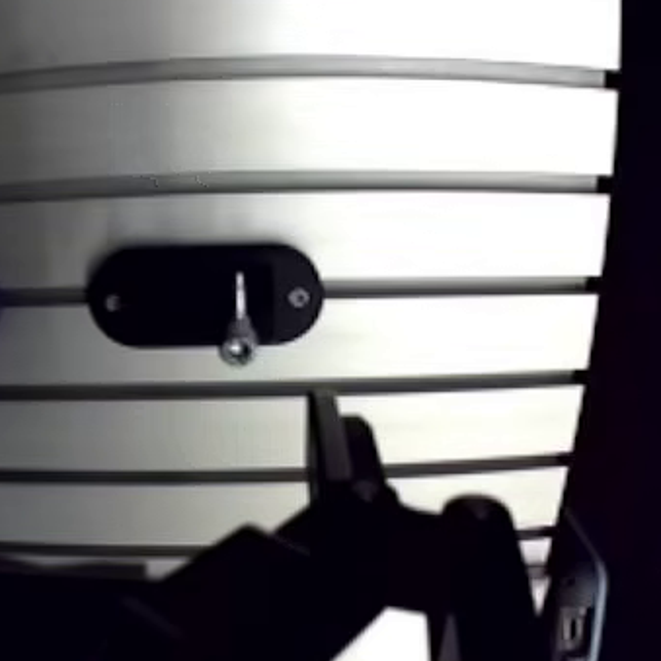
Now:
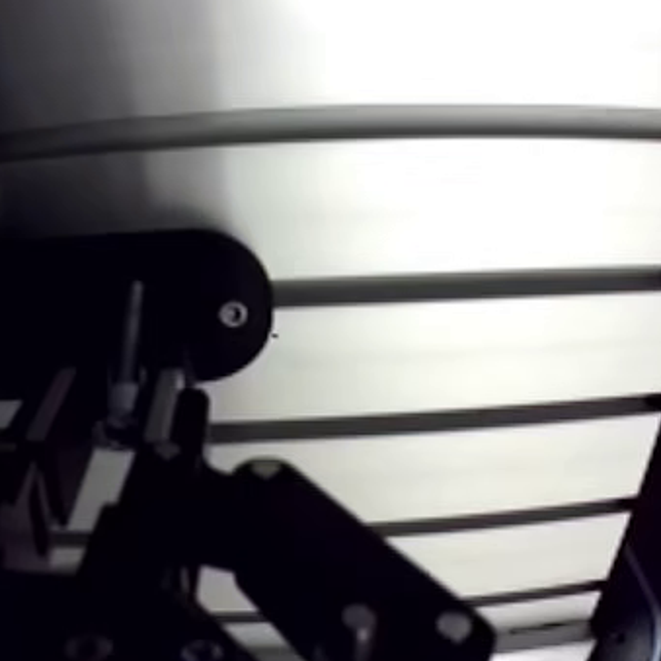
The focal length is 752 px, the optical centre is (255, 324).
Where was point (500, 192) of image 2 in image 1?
[464, 225]
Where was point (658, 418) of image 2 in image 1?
[580, 389]
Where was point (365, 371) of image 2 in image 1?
[378, 345]
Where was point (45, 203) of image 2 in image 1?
[180, 222]
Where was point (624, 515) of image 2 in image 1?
[562, 469]
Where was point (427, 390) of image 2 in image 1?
[419, 360]
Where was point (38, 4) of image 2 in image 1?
[189, 96]
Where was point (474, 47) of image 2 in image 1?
[448, 135]
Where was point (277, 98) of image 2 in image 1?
[331, 163]
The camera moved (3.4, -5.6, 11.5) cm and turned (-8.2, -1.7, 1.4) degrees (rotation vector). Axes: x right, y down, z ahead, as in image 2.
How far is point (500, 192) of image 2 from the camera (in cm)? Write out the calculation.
Same point in image 1: (464, 225)
Lens distortion: too large to triangulate
Depth by eye ≈ 19.9 cm
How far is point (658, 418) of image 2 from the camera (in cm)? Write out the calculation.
Same point in image 1: (580, 389)
Lens distortion: too large to triangulate
Depth by eye ≈ 24.0 cm
